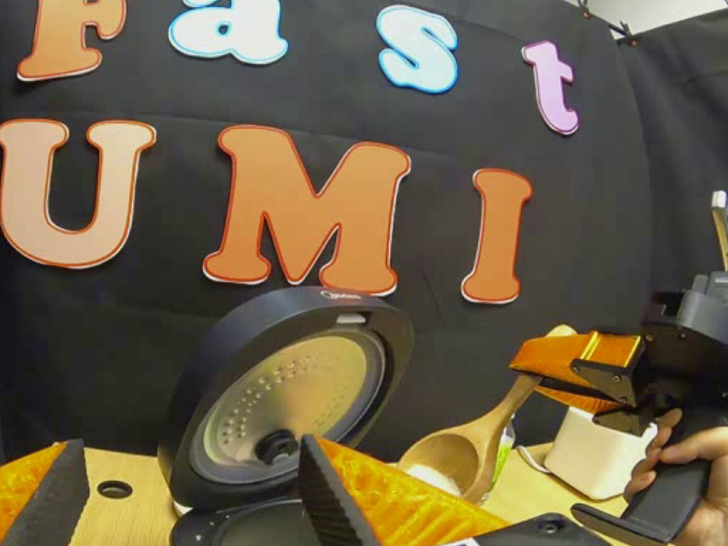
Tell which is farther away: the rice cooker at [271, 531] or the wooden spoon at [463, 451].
Of the rice cooker at [271, 531] and the wooden spoon at [463, 451], the one farther from the camera is the rice cooker.

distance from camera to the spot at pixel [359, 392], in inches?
The spot at pixel [359, 392] has a depth from the camera of 17.1 in.

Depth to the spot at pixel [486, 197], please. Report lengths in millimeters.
The spot at pixel [486, 197] appears at a camera distance of 933 mm.

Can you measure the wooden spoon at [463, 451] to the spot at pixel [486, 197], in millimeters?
The distance from the wooden spoon at [463, 451] to the spot at pixel [486, 197] is 717 mm.

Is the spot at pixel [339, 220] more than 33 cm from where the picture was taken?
yes

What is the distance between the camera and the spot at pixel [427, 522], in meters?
The estimated depth of the spot at pixel [427, 522] from the camera is 0.100 m.

